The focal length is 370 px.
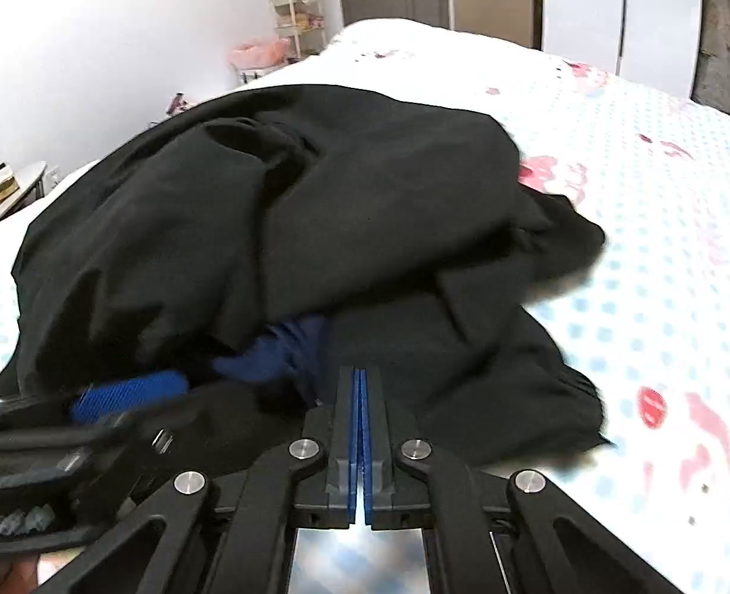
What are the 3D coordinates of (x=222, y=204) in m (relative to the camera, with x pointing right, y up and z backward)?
(-0.080, 0.052, -0.191)

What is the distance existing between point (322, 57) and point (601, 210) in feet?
2.854

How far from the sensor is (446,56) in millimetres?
774

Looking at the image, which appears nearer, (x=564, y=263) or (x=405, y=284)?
(x=405, y=284)

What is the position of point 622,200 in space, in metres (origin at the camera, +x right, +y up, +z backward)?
(0.300, 0.108, -0.337)

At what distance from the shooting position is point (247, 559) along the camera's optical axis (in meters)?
0.049

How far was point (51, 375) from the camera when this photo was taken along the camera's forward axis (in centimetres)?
12.8

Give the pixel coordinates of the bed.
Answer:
(685, 263)

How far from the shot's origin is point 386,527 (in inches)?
2.74

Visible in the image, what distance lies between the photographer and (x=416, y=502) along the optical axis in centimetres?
6.8

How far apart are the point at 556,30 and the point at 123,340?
1.948 meters

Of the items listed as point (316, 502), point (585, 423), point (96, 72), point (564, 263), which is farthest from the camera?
point (96, 72)

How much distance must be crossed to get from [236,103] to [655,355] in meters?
0.444

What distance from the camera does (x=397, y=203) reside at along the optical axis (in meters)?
0.206

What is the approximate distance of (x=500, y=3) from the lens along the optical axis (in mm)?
1296

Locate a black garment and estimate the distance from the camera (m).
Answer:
(297, 227), 0.210 m

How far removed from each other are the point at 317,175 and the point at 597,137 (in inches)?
19.77

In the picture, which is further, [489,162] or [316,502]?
[489,162]

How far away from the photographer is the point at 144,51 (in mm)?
1315
